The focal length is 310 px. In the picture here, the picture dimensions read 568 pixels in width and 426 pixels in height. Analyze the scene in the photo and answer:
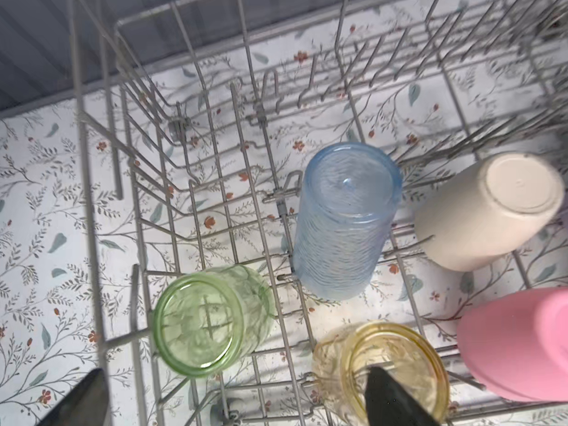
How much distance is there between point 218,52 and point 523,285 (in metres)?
0.466

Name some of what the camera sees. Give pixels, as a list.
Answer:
- green cup (204, 320)
- yellow cup (383, 360)

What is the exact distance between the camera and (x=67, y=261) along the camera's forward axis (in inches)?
15.25

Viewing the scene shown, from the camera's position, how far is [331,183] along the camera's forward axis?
0.224m

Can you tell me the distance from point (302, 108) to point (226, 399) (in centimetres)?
35.3

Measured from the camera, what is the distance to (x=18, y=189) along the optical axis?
0.410 metres

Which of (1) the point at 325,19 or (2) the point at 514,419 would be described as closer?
(2) the point at 514,419

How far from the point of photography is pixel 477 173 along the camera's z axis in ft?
0.866

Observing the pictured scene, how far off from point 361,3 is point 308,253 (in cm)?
37.7

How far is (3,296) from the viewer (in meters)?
0.378

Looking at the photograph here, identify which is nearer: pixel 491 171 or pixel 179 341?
pixel 179 341

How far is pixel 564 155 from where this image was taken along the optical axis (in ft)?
1.345

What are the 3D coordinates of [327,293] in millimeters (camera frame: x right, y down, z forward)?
(39, 72, 310)

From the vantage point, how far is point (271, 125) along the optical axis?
42.5 centimetres

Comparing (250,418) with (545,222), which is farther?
(250,418)

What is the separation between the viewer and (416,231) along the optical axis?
349mm

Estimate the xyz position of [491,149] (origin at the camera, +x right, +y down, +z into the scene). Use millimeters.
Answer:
(242, -71, 413)

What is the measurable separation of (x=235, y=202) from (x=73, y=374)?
0.950 feet
